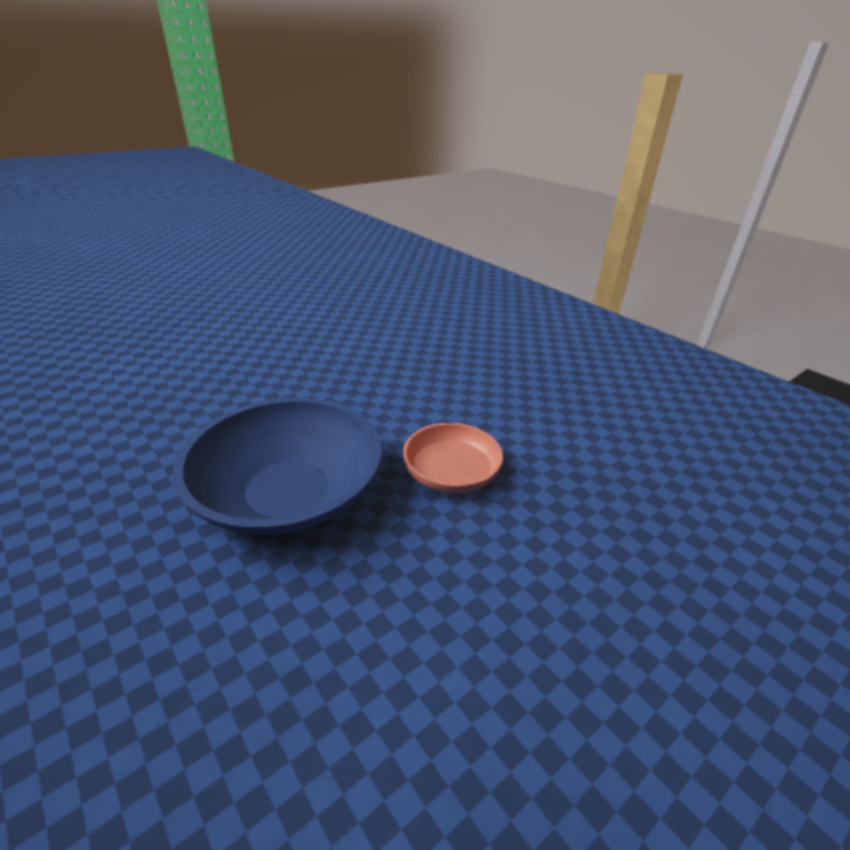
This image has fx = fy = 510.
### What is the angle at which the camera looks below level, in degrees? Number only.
36

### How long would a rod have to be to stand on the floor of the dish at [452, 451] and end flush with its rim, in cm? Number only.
0.9

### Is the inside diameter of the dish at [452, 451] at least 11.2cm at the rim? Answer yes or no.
No

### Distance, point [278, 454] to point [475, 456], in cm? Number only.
11.4

